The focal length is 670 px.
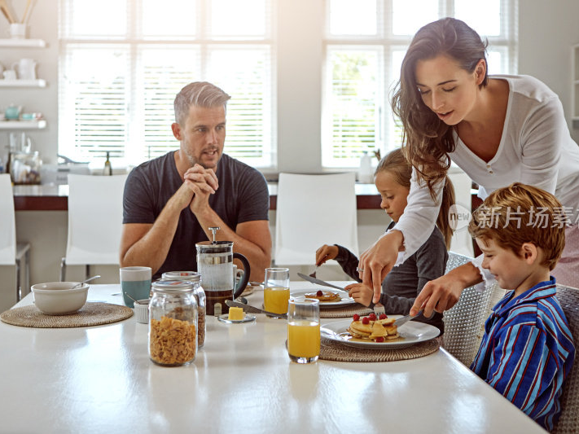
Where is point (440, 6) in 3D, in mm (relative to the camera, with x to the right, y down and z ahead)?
(1403, -1964, 6231)

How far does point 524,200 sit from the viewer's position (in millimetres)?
1348

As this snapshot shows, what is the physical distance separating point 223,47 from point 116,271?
2.94m

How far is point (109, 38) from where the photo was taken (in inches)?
237

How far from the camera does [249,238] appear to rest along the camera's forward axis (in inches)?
93.6

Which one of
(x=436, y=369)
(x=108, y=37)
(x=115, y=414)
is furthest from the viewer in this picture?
(x=108, y=37)

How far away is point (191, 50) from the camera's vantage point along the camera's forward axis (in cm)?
607

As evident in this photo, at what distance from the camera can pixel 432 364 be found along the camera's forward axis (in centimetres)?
118

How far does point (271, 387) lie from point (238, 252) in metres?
1.27

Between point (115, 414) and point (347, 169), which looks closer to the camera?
point (115, 414)

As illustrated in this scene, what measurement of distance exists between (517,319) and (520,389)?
0.44 feet

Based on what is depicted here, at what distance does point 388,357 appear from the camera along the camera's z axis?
47.7 inches

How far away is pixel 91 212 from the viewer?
3.52m

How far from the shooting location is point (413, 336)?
1.35 metres

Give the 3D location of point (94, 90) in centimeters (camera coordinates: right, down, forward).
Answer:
(-175, -113, 605)

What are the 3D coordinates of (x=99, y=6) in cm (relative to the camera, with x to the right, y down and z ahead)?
(-168, -187, 600)

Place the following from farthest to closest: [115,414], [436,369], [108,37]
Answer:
1. [108,37]
2. [436,369]
3. [115,414]

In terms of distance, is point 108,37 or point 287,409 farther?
point 108,37

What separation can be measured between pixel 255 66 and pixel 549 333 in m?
5.20

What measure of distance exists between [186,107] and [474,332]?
127cm

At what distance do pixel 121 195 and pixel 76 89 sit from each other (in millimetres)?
2914

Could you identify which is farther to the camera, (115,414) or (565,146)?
(565,146)

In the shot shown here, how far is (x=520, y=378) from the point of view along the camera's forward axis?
46.3 inches
